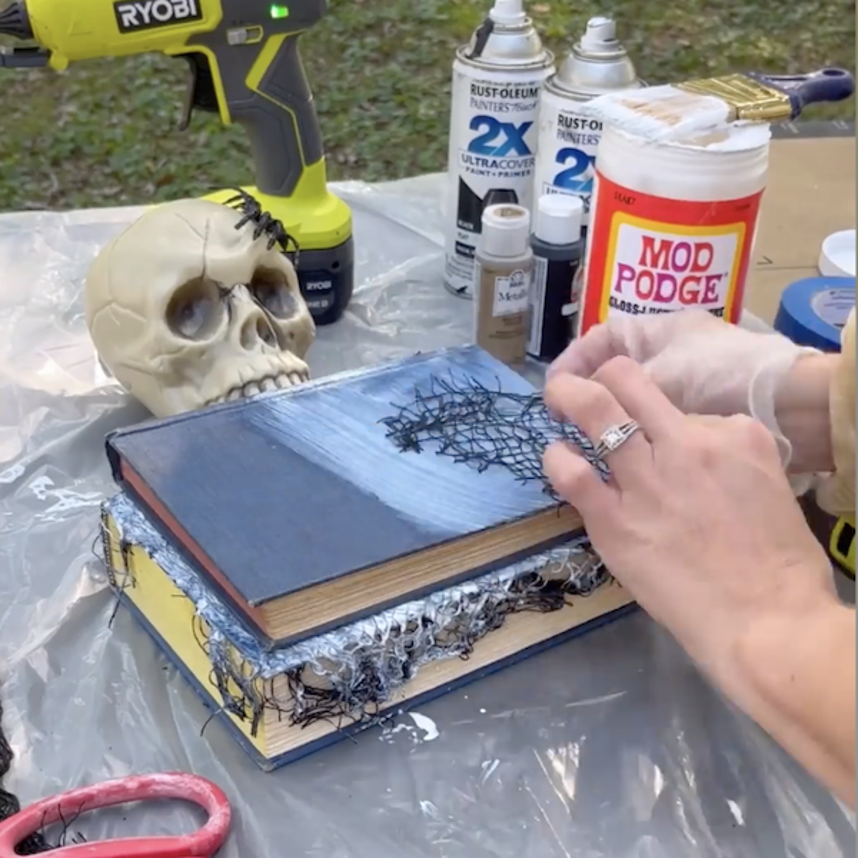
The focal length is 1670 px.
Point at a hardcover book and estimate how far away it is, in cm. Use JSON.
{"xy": [355, 651], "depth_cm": 76.0}
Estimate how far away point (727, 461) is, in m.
0.737
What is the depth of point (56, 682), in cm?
82.4
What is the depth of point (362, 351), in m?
1.119
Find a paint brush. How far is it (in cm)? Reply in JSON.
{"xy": [720, 103], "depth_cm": 90.5}
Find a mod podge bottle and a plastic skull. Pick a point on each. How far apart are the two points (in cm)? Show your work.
Mod podge bottle: pixel (672, 223), depth: about 90.2 cm
Plastic skull: pixel (198, 309), depth: about 96.1 cm
Difference in the image plane: about 26.9 cm
Depth difference = 96.1 - 90.2 = 5.9 cm
Total distance = sqrt(difference in the image plane^2 + depth difference^2) = sqrt(26.9^2 + 5.9^2) = 27.5 cm
